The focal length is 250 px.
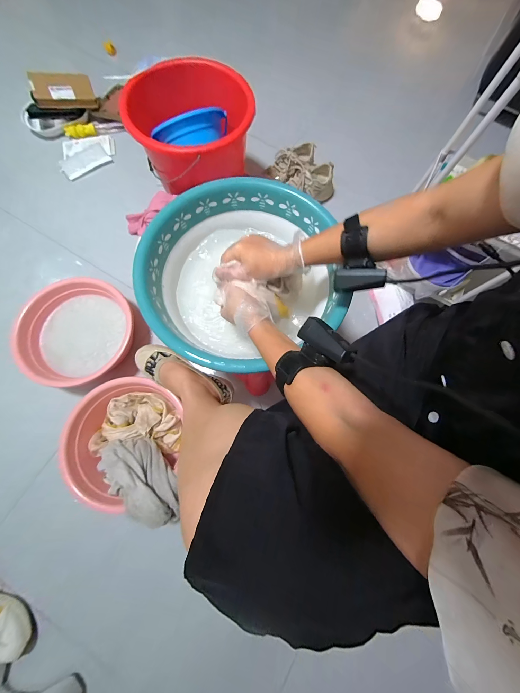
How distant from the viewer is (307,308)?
0.53m

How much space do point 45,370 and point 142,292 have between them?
1.440ft

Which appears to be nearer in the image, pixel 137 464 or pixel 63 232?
pixel 137 464

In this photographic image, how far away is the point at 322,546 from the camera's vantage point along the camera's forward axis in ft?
0.55

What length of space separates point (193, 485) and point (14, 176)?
1.31 meters

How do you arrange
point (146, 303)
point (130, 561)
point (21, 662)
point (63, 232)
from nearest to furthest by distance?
point (146, 303)
point (21, 662)
point (130, 561)
point (63, 232)

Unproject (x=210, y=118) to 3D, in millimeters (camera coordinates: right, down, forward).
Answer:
(-128, -593, 648)

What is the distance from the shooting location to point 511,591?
11.0 centimetres

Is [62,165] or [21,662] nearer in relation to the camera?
[21,662]

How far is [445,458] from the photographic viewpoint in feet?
0.56

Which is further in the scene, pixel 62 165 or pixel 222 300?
pixel 62 165

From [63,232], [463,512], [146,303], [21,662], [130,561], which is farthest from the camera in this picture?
[63,232]

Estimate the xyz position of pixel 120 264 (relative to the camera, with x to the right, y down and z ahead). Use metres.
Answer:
(-0.479, -0.281, 0.856)

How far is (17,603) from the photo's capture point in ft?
1.97

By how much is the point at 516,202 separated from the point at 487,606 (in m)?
0.27

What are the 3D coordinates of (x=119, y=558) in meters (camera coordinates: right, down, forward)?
(-0.429, 0.649, 0.765)

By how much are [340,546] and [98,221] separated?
3.716 ft

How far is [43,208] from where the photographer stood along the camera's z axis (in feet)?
2.95

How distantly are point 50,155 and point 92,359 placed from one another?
33.89 inches

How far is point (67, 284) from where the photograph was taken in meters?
0.70

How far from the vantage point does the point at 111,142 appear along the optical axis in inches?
38.31

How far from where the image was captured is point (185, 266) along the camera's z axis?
0.52m

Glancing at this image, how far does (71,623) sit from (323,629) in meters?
0.82
